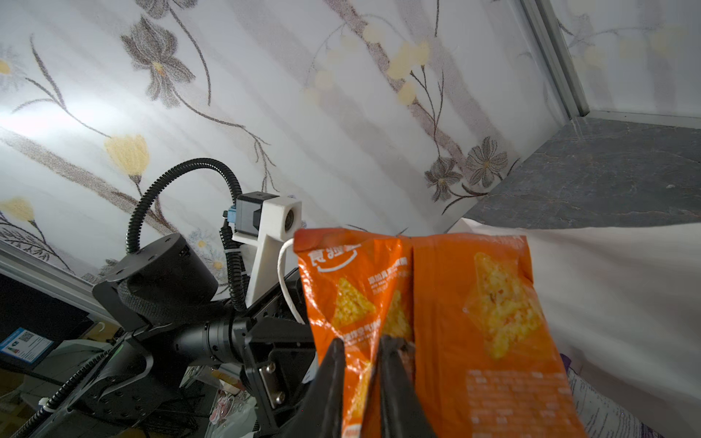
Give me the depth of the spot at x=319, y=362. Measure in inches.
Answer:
About 3.6 in.
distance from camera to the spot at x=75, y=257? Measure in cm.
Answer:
About 52.2 cm.
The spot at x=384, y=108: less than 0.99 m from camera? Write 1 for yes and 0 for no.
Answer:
1
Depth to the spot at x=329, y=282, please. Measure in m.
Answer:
About 0.096 m.
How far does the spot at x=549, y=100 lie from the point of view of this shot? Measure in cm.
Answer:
About 54.4 cm.
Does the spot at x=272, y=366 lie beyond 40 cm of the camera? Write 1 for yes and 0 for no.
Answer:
0
